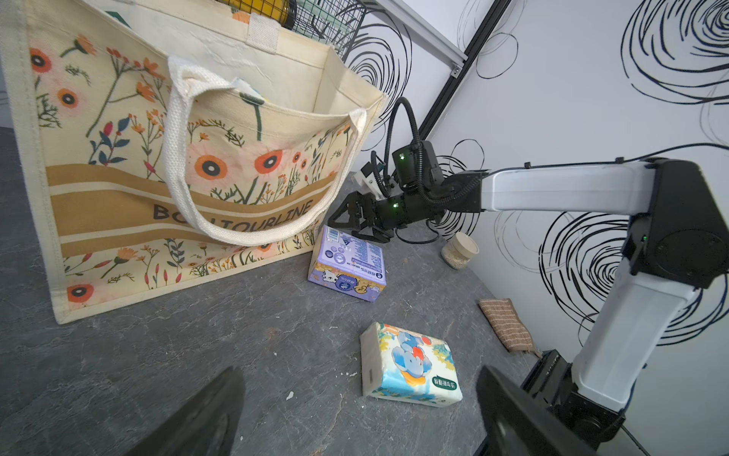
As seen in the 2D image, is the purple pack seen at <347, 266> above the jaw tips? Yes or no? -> Yes.
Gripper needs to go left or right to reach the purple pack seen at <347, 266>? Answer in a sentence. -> It's left for the purple pack seen at <347, 266>.
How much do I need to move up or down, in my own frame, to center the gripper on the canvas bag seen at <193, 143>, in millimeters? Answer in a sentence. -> It's 53mm up.
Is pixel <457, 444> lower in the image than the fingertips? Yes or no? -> Yes.
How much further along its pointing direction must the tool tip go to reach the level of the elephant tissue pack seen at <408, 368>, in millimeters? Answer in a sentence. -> That'd be 182mm.
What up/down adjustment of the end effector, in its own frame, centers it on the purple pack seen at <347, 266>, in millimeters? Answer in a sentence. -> The TCP, moving up or down in the gripper frame to center on the purple pack seen at <347, 266>, needs to go 170mm down.
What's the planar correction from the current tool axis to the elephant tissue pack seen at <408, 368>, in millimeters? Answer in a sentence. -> It's 68mm right and 243mm down in the gripper's frame.
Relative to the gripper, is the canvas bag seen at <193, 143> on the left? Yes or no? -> yes
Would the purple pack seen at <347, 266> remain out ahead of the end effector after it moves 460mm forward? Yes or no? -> no
